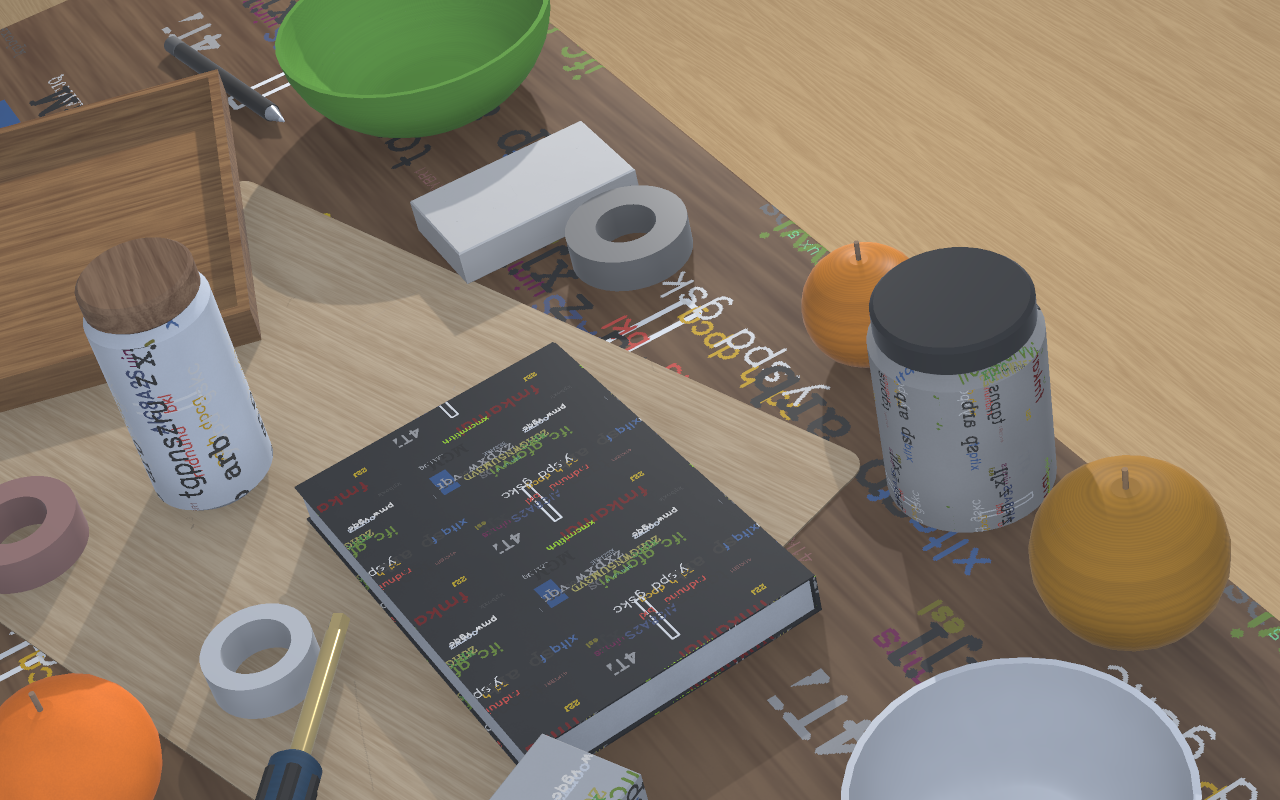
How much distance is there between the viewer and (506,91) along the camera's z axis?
127.0 centimetres

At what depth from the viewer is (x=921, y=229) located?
7.705 ft

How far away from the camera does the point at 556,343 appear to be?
43.60 inches

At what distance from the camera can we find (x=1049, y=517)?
35.71 inches

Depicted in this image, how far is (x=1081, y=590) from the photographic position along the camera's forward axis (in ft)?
2.922

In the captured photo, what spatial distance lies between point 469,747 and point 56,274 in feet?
1.482

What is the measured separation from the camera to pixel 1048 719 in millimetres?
892

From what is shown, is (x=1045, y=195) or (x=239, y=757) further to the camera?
(x=1045, y=195)

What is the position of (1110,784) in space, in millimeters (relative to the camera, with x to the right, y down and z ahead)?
(181, 148, 873)

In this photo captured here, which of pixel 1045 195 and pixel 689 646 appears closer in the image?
pixel 689 646

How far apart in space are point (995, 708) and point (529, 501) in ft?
0.795

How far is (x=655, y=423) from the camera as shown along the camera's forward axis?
3.553 ft

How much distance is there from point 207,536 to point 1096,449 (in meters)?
1.165

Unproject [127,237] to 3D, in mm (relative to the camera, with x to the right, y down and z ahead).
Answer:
(-288, -91, 1273)

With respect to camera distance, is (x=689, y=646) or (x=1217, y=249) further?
(x=1217, y=249)

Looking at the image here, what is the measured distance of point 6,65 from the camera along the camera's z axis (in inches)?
57.07

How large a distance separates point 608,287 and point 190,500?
24.0 cm
